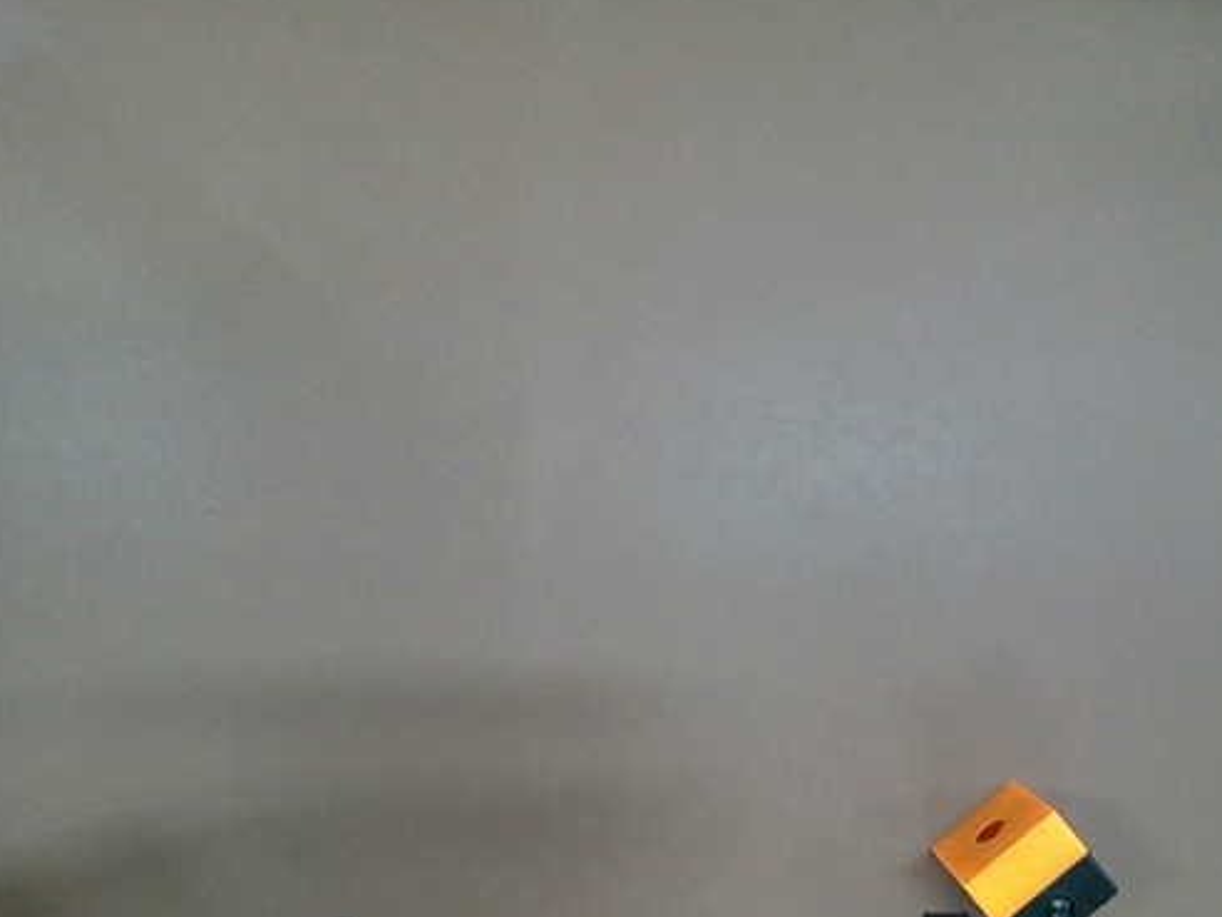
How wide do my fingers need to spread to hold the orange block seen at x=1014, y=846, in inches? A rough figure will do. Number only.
3
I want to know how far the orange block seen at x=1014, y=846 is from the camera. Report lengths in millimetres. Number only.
563
